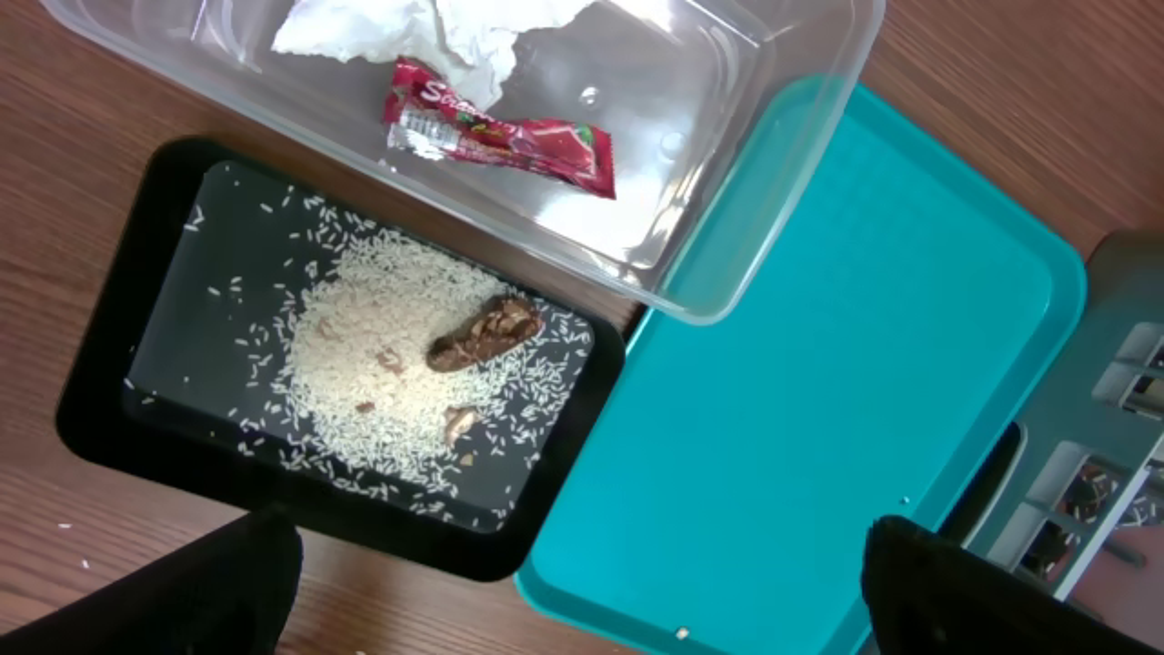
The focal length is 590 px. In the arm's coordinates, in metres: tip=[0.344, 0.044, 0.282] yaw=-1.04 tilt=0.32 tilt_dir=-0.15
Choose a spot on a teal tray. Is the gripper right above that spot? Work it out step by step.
Teal tray: pixel (806, 419)
Spot straight below the gripper: (488, 289)
Error right in the image ~ 0.229 m
Error up in the image ~ -0.101 m
Image right, in the arm's axes = (cos(yaw), sin(yaw)) = (cos(-1.04), sin(-1.04)) = (0.506, -0.862)
Image up, in the arm's axes = (-sin(yaw), cos(yaw)) = (0.862, 0.506)
Move = error right * image right + error up * image up = 0.229 * (0.506, -0.862) + (-0.101) * (0.862, 0.506) = (0.029, -0.249) m
Target = tip + move = (0.344, 0.044) + (0.029, -0.249) = (0.373, -0.205) m
Distance to move = sqrt(0.029**2 + (-0.249)**2) = 0.251 m
Lined up (within 0.02 m)? 0.251 >= 0.02, so no
